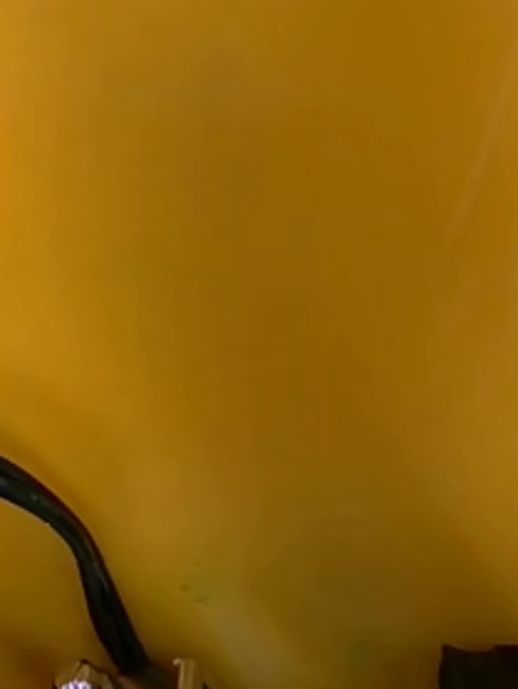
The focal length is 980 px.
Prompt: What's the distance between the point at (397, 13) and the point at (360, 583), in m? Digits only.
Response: 0.06

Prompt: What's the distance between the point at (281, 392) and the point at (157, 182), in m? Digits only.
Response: 0.02

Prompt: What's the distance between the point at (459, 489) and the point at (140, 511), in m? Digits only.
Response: 0.03

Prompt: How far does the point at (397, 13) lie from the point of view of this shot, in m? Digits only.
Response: 0.07

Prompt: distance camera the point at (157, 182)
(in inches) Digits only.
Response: 3

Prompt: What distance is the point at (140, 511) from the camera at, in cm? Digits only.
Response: 10

